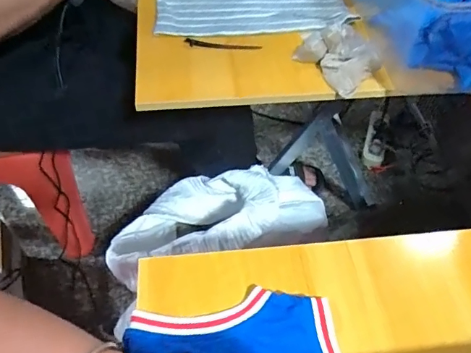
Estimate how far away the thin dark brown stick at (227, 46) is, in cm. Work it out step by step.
Edge pixels: (184, 41), (261, 48)
Real size ~ 10.4 cm
Apparent size = sqrt((261 - 184)**2 + (48 - 41)**2) = 77 px
Focal length ~ 440 px
Depth = focal length * real size / apparent size = 440 * 10.4 / 77 = 59.4 cm
